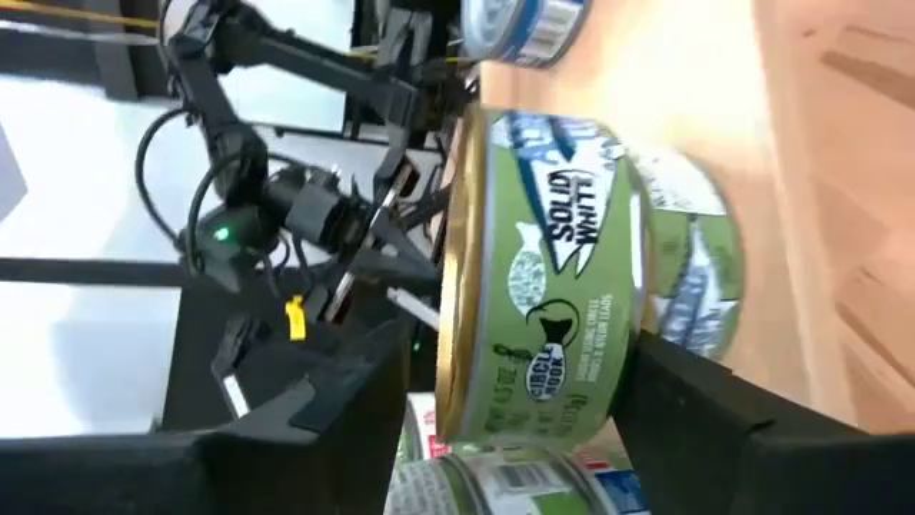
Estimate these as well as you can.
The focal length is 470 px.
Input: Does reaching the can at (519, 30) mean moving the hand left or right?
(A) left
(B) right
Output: B
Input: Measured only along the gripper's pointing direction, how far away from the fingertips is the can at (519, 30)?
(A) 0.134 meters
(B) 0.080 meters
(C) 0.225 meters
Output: A
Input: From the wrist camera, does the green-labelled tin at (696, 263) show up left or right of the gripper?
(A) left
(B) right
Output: B
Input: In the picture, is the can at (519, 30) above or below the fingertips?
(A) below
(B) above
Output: B
